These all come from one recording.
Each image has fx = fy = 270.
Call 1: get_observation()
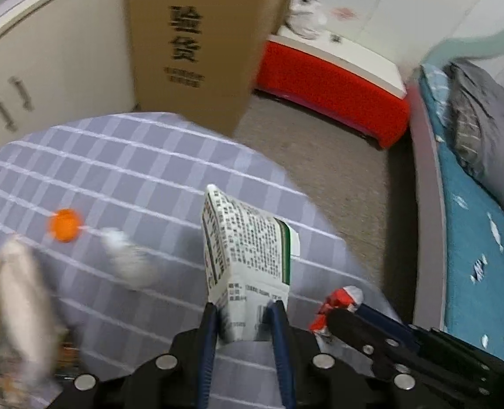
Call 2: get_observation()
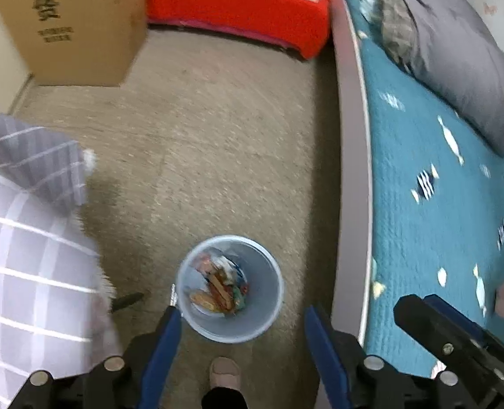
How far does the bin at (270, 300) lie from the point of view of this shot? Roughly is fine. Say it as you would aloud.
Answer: sixty-three centimetres
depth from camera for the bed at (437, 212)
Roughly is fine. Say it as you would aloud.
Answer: sixty centimetres
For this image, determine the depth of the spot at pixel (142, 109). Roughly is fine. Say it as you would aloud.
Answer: ninety-three centimetres
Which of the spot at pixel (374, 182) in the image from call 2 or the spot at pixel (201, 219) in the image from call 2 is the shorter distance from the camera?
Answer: the spot at pixel (374, 182) in the image from call 2
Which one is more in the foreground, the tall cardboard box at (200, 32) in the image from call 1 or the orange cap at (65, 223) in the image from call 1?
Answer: the orange cap
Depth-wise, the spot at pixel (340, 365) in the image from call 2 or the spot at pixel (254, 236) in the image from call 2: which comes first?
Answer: the spot at pixel (340, 365) in the image from call 2
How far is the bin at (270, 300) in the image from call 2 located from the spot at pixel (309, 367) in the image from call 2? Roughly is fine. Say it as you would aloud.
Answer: forty-two centimetres
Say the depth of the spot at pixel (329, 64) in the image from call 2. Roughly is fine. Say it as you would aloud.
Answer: one hundred twenty-four centimetres
